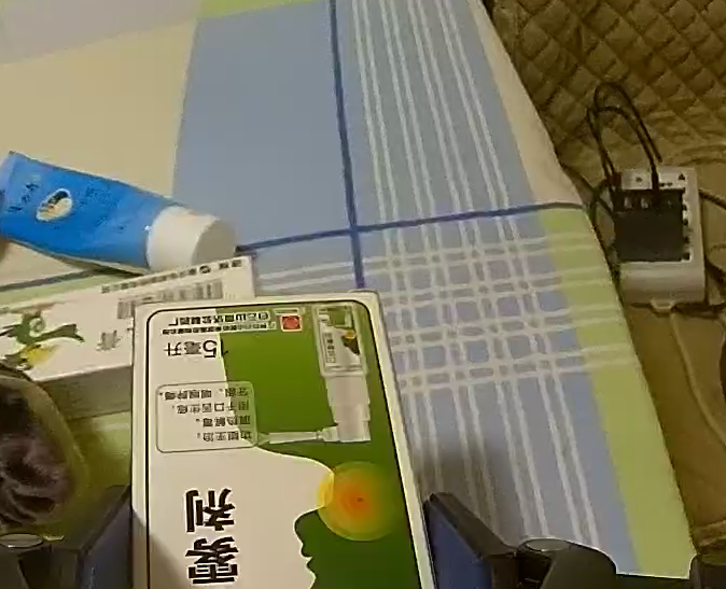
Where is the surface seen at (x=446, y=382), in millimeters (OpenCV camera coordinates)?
(28, 30, 272)

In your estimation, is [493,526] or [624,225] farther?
[624,225]

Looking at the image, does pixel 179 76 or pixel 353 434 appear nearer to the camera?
pixel 353 434

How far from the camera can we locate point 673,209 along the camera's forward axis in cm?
65.8

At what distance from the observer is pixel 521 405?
26.4 cm

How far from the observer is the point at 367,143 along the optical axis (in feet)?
1.148

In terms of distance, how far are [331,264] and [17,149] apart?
18.3 centimetres

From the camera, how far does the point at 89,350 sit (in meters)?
0.261

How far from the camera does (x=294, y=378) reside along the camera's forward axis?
0.148m

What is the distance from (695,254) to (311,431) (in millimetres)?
583

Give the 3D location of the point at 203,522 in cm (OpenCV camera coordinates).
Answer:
(-2.6, 3.8, 12.7)

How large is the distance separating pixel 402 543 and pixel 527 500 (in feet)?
0.410

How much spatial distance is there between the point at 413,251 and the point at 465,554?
20.6 centimetres

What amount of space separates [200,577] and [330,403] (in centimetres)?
4.0

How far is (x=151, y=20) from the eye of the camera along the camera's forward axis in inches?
17.06

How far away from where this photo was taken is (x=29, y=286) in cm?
31.7

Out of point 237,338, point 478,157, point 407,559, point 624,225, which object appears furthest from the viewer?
point 624,225

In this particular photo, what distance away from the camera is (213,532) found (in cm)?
12.7

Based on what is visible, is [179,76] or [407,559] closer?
[407,559]

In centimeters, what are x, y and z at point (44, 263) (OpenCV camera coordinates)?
(-13.4, -1.4, 32.4)

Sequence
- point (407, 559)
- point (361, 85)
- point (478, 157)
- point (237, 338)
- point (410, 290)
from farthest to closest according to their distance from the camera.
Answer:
point (361, 85)
point (478, 157)
point (410, 290)
point (237, 338)
point (407, 559)

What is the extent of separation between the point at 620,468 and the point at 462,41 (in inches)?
9.26

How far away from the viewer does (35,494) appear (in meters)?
0.228
